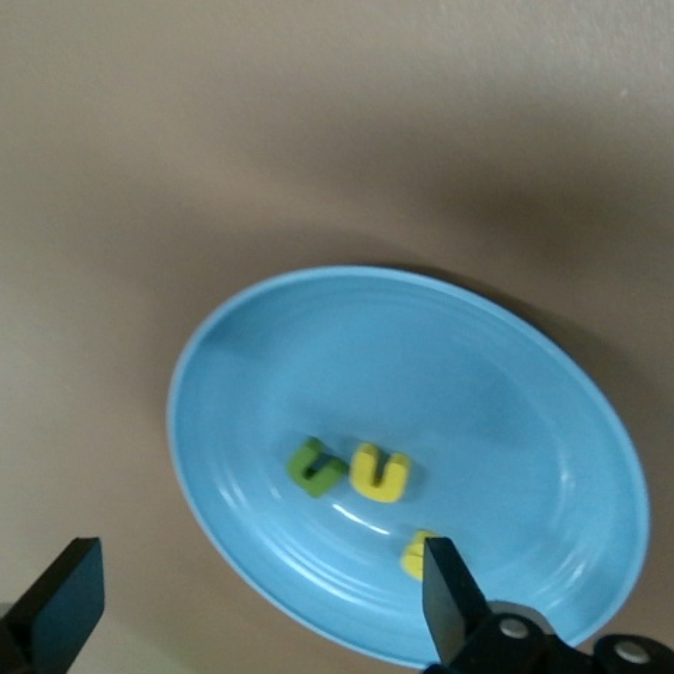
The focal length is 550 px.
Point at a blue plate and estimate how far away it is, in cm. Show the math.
Location: (478, 381)
Opposite edges: (192, 340), (625, 600)
Size in the image = sqrt((625 - 192)^2 + (600 - 340)^2) = 505 px
Physical size: about 19.1 cm
Distance = focal length * physical size / size in the image = 550 * 19.1 / 505 = 20.8 cm
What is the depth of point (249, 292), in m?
0.204
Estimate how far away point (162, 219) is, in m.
0.234
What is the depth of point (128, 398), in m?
0.289
